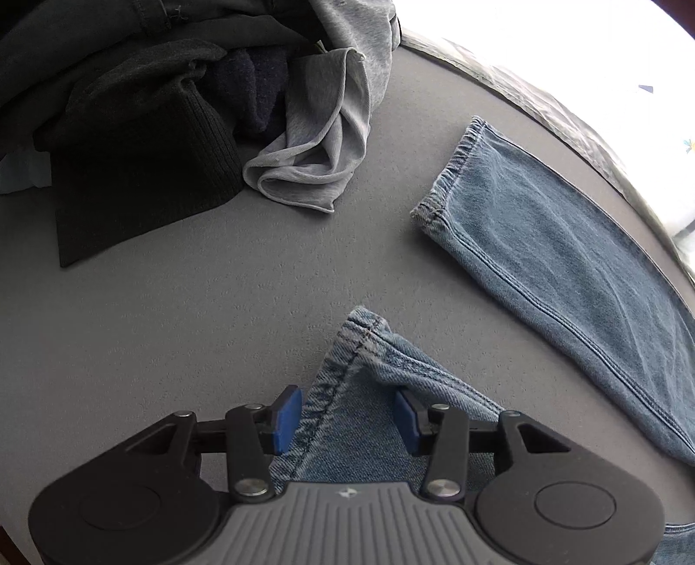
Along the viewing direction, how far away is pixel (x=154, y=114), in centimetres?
I'd estimate 14.0 centimetres.

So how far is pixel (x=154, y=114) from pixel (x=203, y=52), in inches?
Roughly 1.9 inches.

